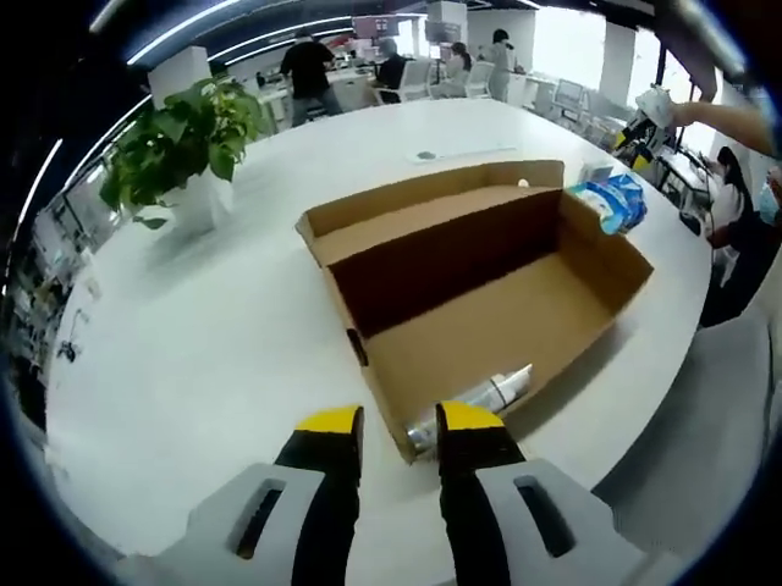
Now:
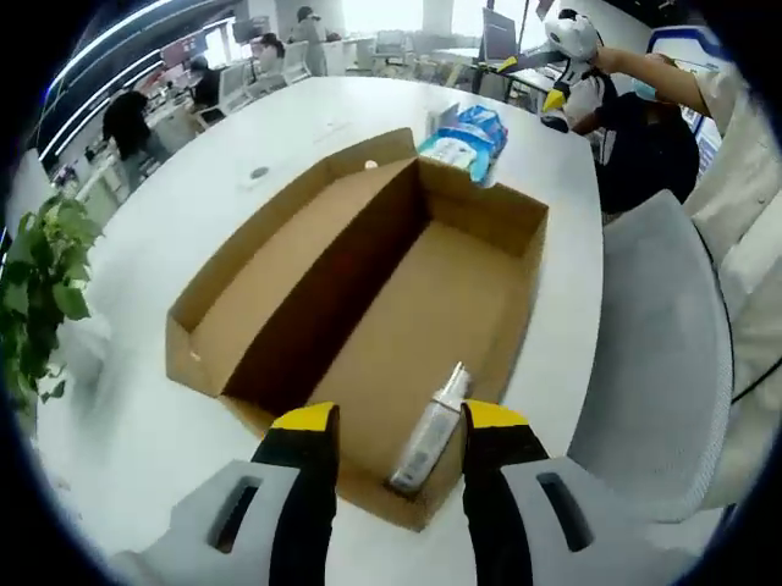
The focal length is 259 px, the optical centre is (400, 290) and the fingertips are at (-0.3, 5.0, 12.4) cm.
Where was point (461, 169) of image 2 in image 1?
[594, 209]
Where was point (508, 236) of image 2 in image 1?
[613, 289]
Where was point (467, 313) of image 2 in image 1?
[552, 333]
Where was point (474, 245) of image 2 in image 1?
[582, 287]
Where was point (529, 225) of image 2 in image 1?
[634, 281]
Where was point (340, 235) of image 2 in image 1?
[474, 213]
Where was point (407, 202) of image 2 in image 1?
[541, 221]
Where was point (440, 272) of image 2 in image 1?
[544, 293]
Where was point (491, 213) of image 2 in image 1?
[607, 263]
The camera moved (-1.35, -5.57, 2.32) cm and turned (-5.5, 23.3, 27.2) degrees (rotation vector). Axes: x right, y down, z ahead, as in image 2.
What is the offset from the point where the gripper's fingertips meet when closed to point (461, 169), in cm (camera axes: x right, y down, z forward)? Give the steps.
Same point in image 1: (594, 209)
Lens distortion: too large to triangulate
Estimated depth ≈ 24.2 cm
Right of the camera ≈ 6.3 cm
Down from the camera ≈ -12.6 cm
Offset = (right, down, depth) - fingertips = (6.3, -12.6, 24.2) - (-0.3, 5.0, 12.4) = (6.6, -17.6, 11.8) cm
Is that point where the fingertips would close? no
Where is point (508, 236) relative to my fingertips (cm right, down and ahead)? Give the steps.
Same point in image 1: (613, 289)
Lens distortion: too large to triangulate
Estimated depth ≈ 27.9 cm
Right of the camera ≈ 12.7 cm
Down from the camera ≈ -6.4 cm
Offset = (right, down, depth) - fingertips = (12.7, -6.4, 27.9) - (-0.3, 5.0, 12.4) = (13.0, -11.4, 15.5) cm
Is that point where the fingertips would close? no
